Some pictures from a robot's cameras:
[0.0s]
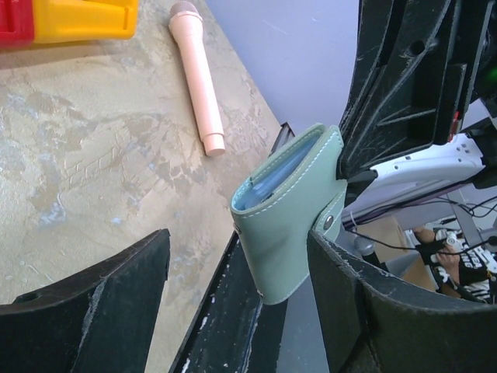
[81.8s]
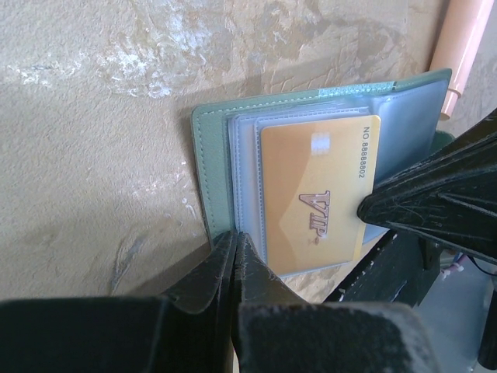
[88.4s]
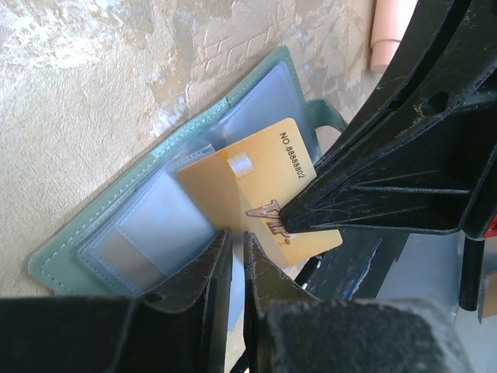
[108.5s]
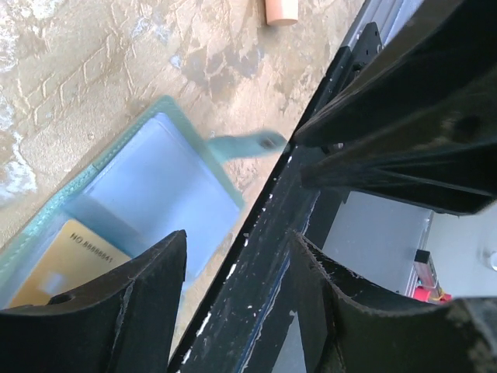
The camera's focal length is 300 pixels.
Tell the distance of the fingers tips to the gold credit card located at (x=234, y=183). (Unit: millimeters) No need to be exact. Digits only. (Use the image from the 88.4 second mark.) 31
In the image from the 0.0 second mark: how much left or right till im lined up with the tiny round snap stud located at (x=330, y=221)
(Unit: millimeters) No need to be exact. right 53
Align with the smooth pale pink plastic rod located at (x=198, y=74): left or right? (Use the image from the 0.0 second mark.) left
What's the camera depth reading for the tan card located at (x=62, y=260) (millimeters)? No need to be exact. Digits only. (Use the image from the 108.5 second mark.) 137
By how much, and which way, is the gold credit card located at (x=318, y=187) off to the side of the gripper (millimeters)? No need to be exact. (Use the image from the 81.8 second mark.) right 39
